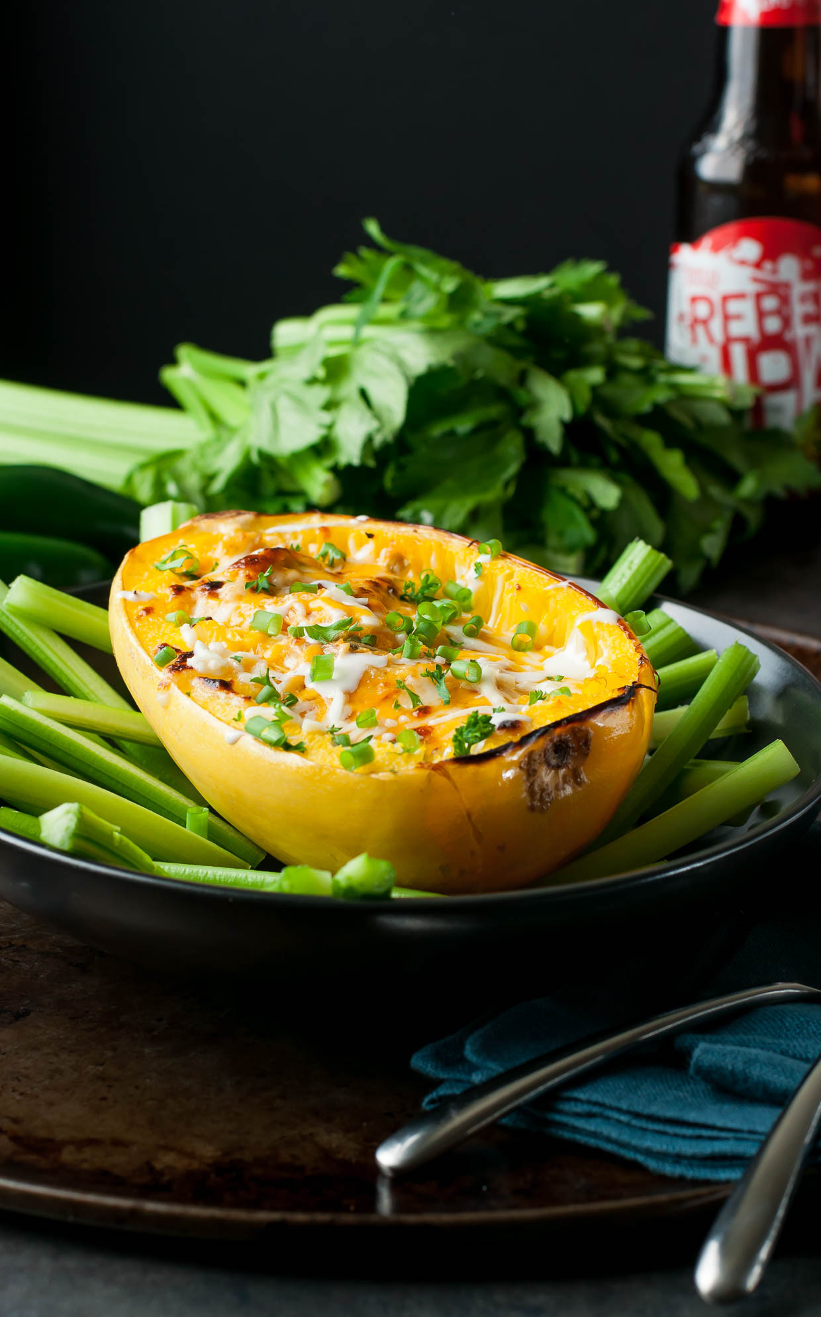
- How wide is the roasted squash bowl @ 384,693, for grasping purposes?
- About 4.1 inches
